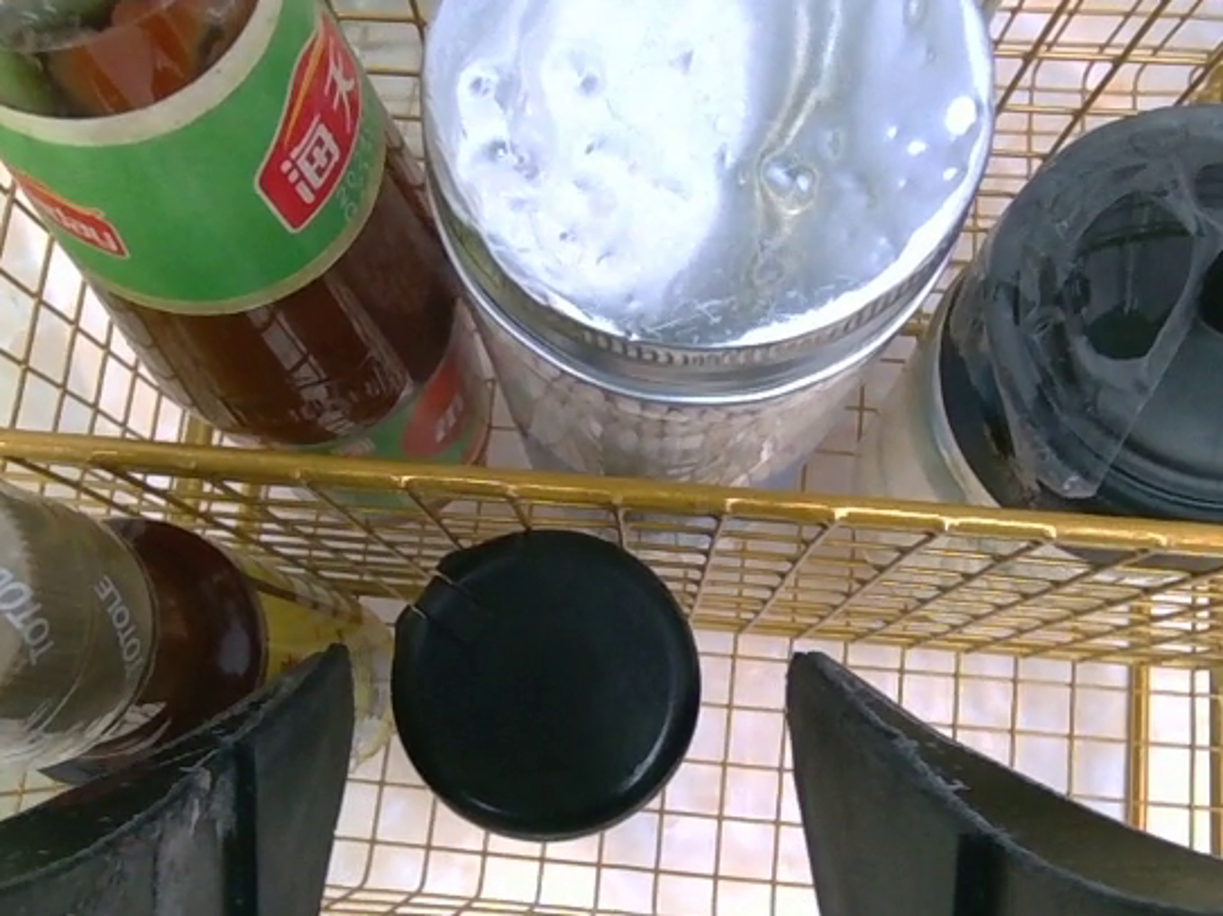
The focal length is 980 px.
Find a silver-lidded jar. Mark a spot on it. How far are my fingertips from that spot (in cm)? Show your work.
Where the fingertips would meet: pixel (570, 674), depth ≈ 14.9 cm
Silver-lidded jar: pixel (711, 147), depth ≈ 9.2 cm
Ahead = object depth - fingertip depth = 9.2 - 14.9 = -5.7 cm
Right of the fingertips ≈ 1.5 cm
Down from the fingertips ≈ -5.7 cm
Distance = √(ahead² + right² + down²) = √((-5.7)² + 1.5² + (-5.7)²) = 8.2 cm
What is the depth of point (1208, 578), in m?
0.135
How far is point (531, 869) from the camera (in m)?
0.261
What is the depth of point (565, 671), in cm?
12.9
